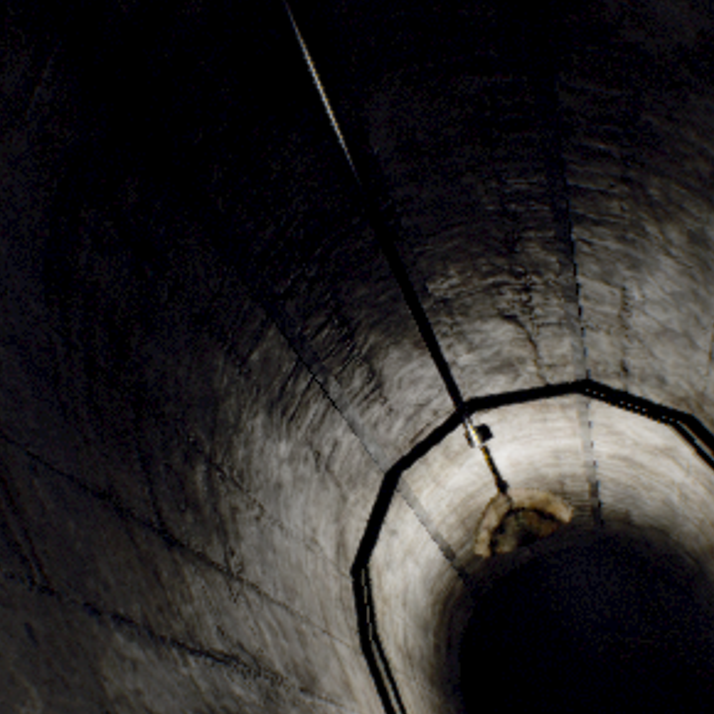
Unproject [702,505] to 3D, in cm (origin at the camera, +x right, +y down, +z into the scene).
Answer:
(163, 72, 367)

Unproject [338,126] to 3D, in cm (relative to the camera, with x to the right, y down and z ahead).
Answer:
(-4, -52, 187)

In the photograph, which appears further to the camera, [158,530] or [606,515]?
[606,515]

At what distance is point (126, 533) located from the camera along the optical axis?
166 cm

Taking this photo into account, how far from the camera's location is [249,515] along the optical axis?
7.64 feet

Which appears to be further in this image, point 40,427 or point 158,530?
point 158,530

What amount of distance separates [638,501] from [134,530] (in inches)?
124

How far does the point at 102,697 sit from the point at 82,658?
76 millimetres

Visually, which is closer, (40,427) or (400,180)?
(40,427)

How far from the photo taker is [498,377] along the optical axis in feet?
10.00

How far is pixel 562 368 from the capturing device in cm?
303

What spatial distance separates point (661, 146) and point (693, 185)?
0.15 metres

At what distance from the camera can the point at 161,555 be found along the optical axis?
69.7 inches

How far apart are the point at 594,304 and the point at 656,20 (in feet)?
3.55

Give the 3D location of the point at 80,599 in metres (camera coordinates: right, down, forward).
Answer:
(-0.50, 0.44, 1.38)

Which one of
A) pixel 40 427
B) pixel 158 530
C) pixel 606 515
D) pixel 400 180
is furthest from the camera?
pixel 606 515

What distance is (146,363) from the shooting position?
6.15 feet

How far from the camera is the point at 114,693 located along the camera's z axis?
1338 mm

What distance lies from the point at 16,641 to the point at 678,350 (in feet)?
7.48

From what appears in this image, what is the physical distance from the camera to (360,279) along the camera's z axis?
2.36m

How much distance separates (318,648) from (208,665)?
0.92m

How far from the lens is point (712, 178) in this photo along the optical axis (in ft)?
6.54

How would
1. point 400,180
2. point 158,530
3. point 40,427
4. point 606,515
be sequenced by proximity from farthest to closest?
point 606,515 > point 400,180 > point 158,530 > point 40,427
